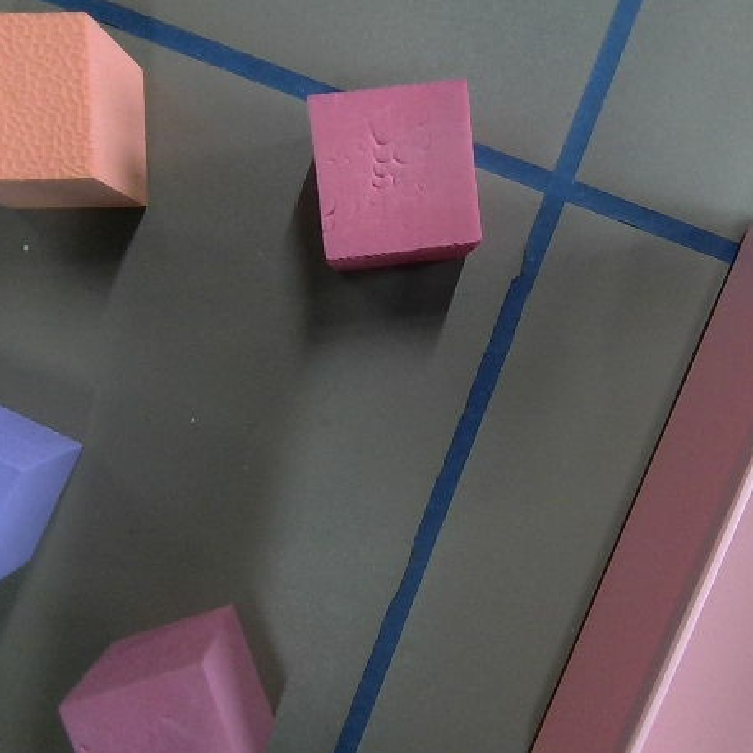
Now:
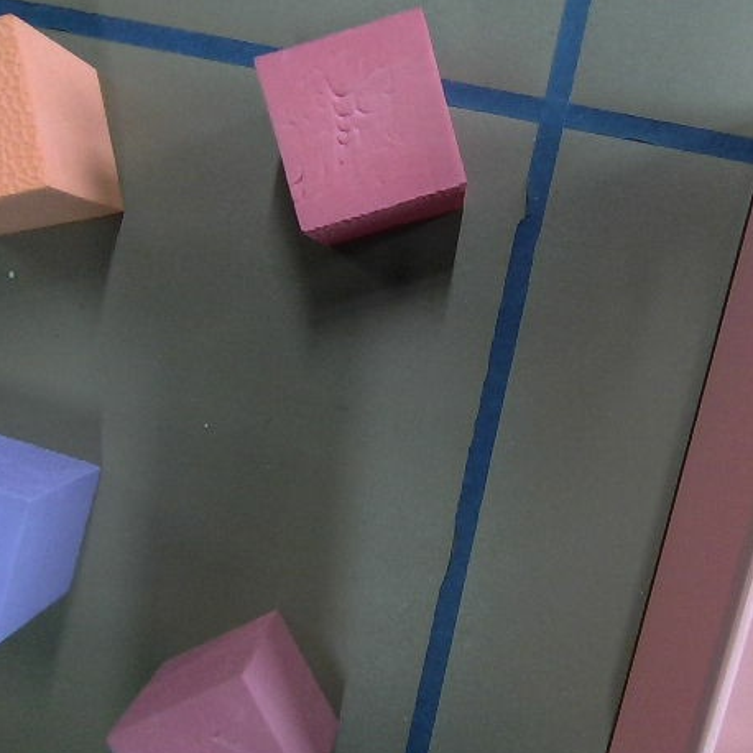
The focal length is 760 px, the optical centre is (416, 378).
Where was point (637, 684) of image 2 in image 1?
[557, 714]
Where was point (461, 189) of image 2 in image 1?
[474, 245]
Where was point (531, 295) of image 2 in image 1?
[515, 346]
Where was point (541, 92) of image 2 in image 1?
[551, 167]
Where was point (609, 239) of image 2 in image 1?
[591, 307]
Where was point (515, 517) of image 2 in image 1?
[469, 546]
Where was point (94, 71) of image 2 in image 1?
[141, 71]
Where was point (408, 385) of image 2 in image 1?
[390, 411]
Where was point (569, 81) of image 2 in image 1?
[577, 161]
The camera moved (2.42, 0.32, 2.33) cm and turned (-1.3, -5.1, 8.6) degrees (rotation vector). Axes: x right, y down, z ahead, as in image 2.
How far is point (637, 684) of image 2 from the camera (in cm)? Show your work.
Match in image 1: (557, 714)
Lens distortion: small
Without the rotation = (557, 714) rotated by (1.3, 5.1, -8.6) degrees = (675, 671)
Parallax in x = 675 - 637 = 38 px
Pixels from centre = 675 - 416 = 259 px
Depth = (focal length * move right - pixels from centre * move ahead) / parallax = (760 * 2.42 - 259 * 2.33) / 38 = (1839.2 - 603.47) / 38 = 1235.73 / 38 = 32.5 cm
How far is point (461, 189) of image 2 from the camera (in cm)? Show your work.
Match in image 1: (474, 245)
Lens distortion: small
Without the rotation = (474, 245) rotated by (1.3, 5.1, -8.6) degrees = (521, 213)
Parallax in x = 521 - 461 = 60 px
Pixels from centre = 521 - 416 = 105 px
Depth = (focal length * move right - pixels from centre * move ahead) / parallax = (760 * 2.42 - 105 * 2.33) / 60 = (1839.2 - 244.65) / 60 = 1594.55 / 60 = 26.6 cm
